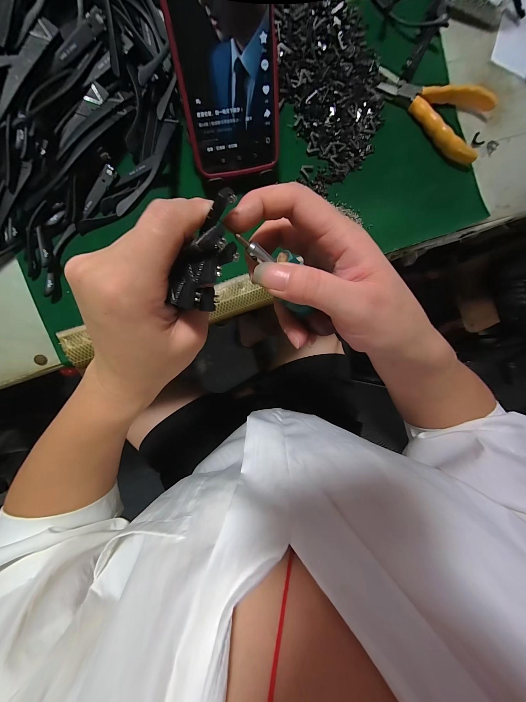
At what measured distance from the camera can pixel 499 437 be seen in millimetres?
226

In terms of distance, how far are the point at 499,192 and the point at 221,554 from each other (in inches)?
19.64

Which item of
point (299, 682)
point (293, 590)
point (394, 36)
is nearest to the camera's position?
point (299, 682)

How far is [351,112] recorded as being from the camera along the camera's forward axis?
0.861 ft

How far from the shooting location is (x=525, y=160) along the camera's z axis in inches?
12.25

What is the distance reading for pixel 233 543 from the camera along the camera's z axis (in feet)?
0.529

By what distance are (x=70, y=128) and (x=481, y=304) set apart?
39.80 inches

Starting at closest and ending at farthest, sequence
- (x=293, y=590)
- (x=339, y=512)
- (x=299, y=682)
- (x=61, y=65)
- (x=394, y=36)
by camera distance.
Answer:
(x=299, y=682) → (x=293, y=590) → (x=339, y=512) → (x=61, y=65) → (x=394, y=36)

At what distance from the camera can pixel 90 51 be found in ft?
0.681

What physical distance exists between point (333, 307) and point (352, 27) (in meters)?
0.333

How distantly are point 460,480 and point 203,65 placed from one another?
15.35 inches

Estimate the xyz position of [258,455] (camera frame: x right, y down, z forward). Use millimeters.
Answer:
(-5, 101, 236)

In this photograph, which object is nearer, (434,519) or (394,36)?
(434,519)

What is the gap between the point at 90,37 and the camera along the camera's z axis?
20.5 cm

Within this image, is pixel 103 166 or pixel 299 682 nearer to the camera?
pixel 299 682

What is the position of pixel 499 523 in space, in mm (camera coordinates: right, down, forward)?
(162, 118, 166)

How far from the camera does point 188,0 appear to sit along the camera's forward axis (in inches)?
6.46

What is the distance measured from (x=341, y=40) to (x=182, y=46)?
0.178 metres

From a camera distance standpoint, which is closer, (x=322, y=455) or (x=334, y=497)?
(x=334, y=497)

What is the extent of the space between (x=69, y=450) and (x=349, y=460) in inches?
8.85

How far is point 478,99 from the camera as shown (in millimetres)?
286

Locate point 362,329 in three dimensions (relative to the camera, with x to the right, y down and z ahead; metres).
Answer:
(0.055, -0.012, 0.134)

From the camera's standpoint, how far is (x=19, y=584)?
18.4 cm
